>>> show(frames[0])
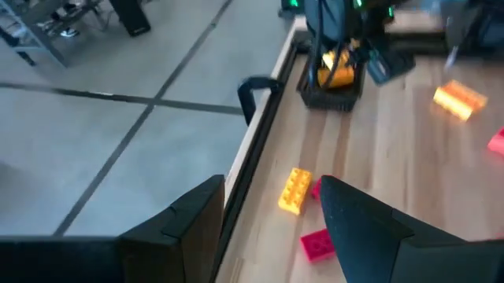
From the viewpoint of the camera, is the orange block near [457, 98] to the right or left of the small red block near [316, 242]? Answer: right
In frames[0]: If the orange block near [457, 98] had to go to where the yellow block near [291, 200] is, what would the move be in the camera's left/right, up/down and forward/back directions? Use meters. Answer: 0.288 metres left; 0.160 metres down; 0.049 metres back
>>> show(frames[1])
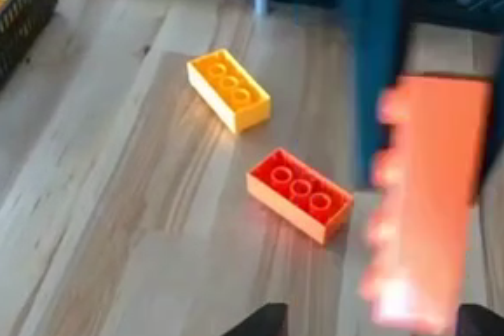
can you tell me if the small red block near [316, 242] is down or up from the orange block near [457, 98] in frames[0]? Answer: down
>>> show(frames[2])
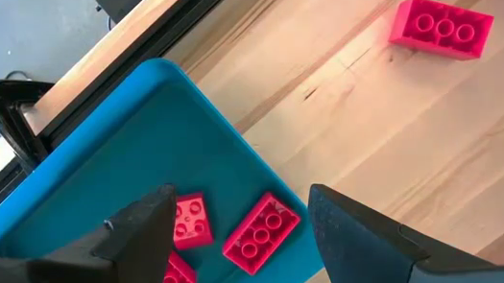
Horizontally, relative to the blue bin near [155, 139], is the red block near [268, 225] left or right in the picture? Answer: right
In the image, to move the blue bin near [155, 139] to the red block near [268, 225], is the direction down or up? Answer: down
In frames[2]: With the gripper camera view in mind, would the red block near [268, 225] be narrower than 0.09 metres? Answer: yes
